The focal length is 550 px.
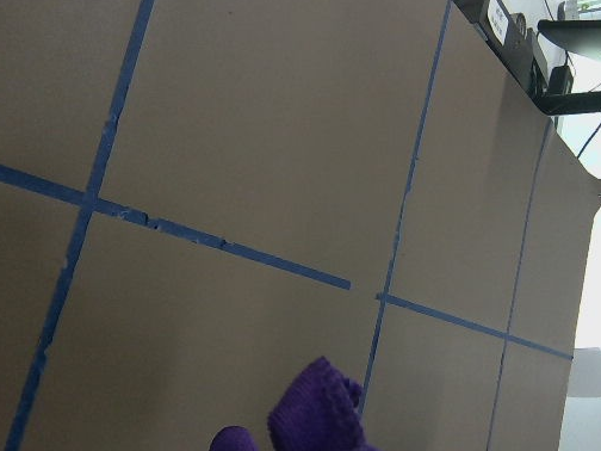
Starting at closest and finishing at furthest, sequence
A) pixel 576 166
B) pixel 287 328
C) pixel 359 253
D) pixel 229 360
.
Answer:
pixel 229 360 < pixel 287 328 < pixel 359 253 < pixel 576 166

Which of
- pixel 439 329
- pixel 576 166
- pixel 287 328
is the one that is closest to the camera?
pixel 287 328

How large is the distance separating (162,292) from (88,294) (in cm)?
6.2

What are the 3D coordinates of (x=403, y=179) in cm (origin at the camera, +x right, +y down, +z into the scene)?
(12.5, -5.6, 67.8)

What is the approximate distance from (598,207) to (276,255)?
1.08 meters

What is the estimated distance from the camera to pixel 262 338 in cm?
51.7

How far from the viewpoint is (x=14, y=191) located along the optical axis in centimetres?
33.7

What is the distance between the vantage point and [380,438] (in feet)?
2.26

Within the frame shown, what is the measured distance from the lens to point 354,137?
0.60 m

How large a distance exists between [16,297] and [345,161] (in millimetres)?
353

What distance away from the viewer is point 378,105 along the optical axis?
62.6 cm

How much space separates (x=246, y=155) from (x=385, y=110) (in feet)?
0.74

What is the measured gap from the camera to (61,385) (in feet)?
1.22

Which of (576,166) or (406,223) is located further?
(576,166)

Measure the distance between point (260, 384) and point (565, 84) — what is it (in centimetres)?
112.2

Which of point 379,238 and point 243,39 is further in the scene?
point 379,238

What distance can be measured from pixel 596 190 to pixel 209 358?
1152 mm

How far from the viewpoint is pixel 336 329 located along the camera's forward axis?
0.60 meters

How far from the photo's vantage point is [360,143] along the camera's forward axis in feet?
1.99

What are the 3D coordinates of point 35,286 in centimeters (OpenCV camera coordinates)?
(-17.1, 4.0, 35.2)

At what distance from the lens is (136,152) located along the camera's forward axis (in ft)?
1.31

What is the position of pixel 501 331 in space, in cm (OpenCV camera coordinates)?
(33.4, 17.5, 94.7)

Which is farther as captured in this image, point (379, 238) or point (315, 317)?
point (379, 238)
